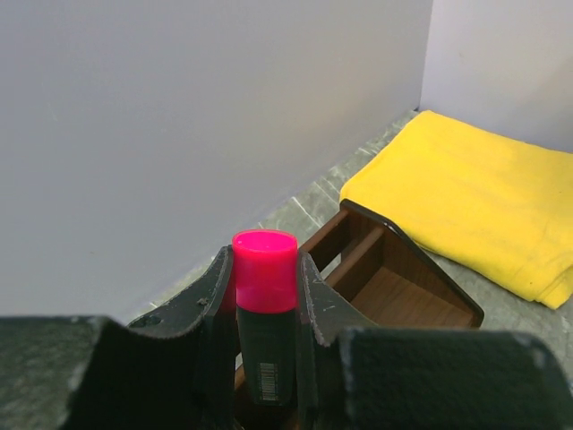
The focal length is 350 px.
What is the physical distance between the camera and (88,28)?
264 mm

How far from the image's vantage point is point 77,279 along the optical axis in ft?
1.135

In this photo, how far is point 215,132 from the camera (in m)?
0.386

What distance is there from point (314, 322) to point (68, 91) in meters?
0.291

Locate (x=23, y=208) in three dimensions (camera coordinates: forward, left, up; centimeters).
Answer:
(28.6, 21.6, 0.7)

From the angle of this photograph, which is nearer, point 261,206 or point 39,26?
point 39,26

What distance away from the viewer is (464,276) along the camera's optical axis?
0.389m

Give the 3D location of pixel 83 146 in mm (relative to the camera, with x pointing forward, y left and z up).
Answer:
(298, 173, 61)

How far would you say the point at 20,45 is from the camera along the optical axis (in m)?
0.241

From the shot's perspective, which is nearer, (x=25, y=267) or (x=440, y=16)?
(x=25, y=267)

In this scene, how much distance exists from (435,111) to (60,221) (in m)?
0.646

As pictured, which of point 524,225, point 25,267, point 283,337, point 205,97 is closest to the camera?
point 283,337

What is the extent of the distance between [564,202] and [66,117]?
52.3 cm

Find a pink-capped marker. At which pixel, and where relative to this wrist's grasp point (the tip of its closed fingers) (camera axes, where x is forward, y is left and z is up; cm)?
[266,318], offset (-1.3, 0.1, -2.2)

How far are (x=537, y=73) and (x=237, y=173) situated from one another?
0.476m

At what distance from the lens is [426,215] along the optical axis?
423mm

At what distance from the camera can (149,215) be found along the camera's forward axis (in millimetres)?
372

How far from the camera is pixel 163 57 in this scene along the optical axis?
12.28 inches
